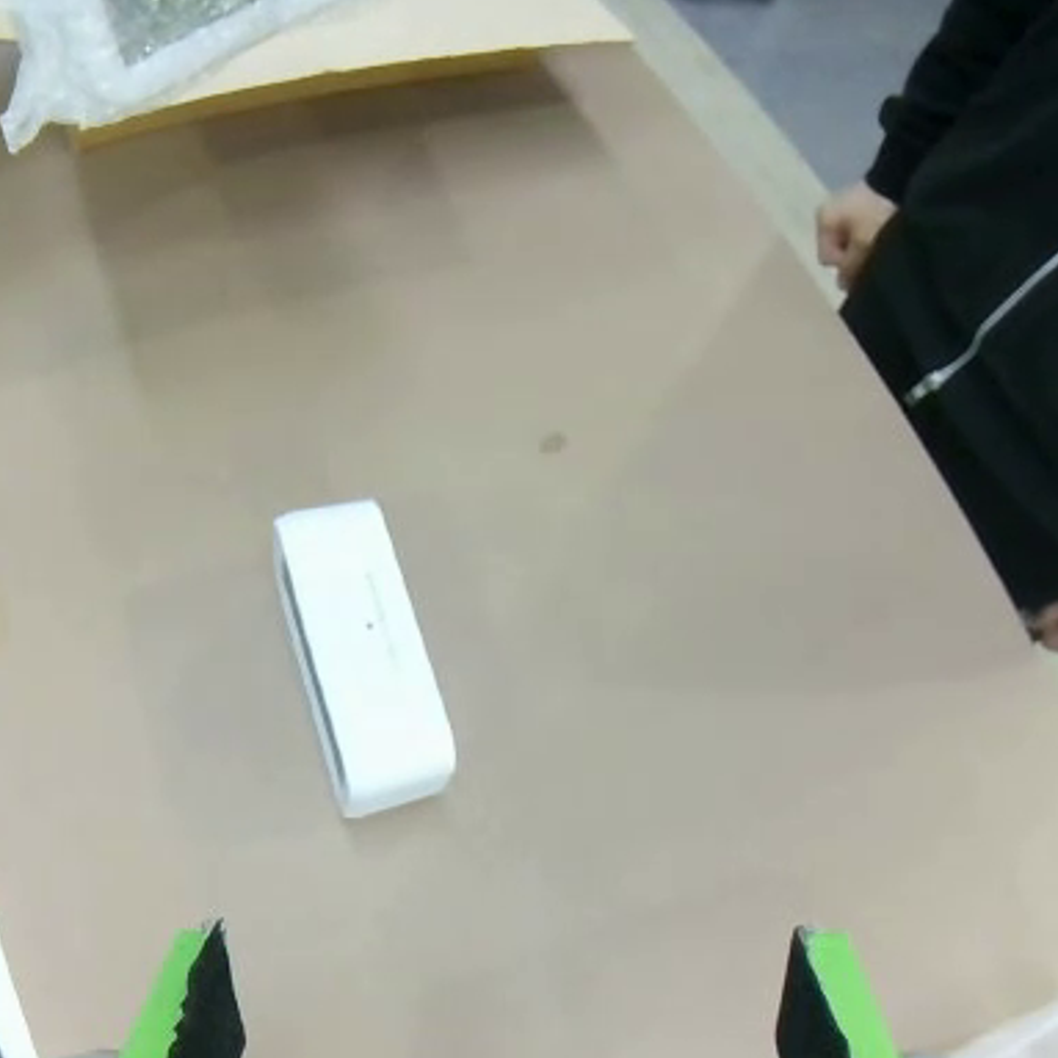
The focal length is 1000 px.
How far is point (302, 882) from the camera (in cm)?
45.3
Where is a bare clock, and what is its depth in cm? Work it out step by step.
Location: (366, 658)
Edge pixels: (322, 505), (404, 804)
Apparent size = sqrt((404 - 322)**2 + (804 - 505)**2) = 310 px
True size ~ 13.7 cm
Depth = focal length * true size / apparent size = 1000 * 13.7 / 310 = 44.2 cm
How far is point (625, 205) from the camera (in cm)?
63.2
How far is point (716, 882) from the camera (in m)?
0.48
